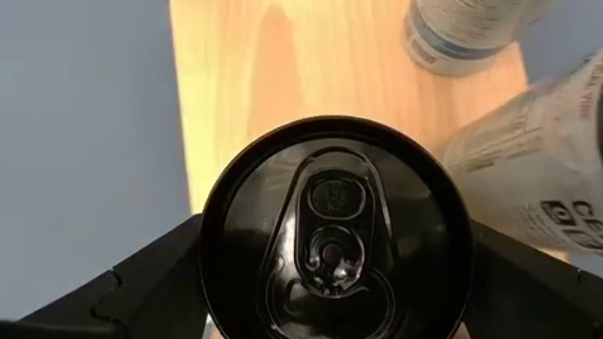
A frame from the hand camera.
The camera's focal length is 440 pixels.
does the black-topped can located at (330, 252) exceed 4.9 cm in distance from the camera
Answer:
yes
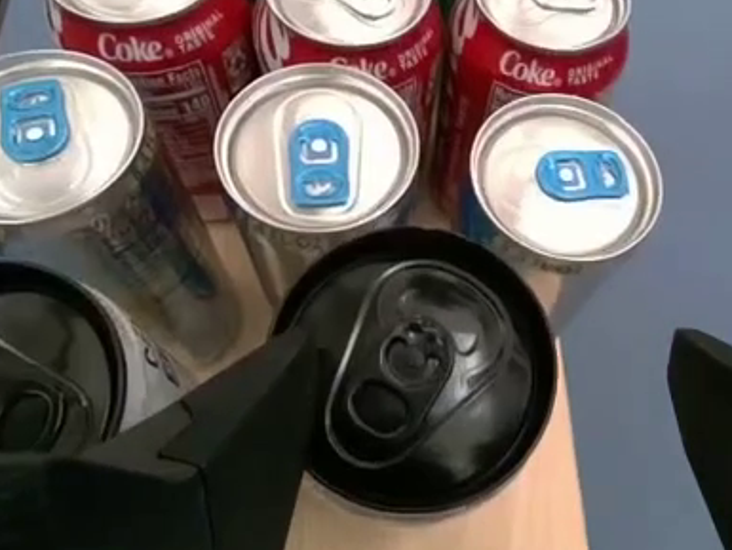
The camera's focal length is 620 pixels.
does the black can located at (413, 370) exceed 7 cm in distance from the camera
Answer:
yes
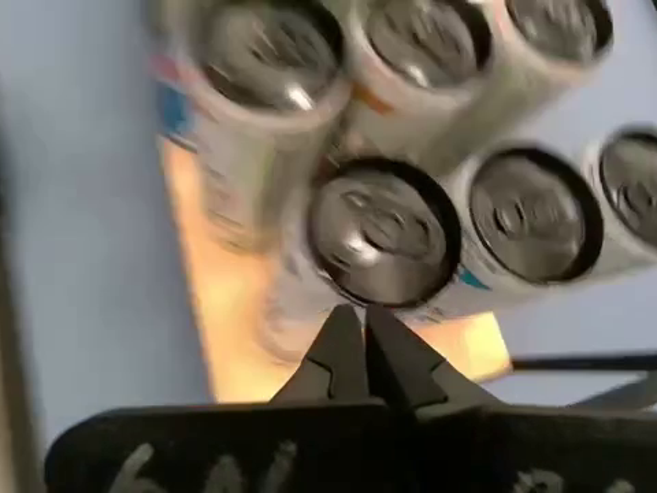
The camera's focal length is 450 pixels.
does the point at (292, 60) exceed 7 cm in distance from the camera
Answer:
yes
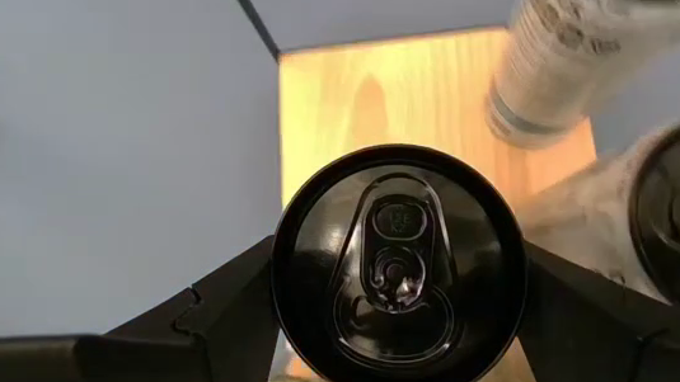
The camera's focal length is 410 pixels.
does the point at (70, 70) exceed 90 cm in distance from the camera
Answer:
no
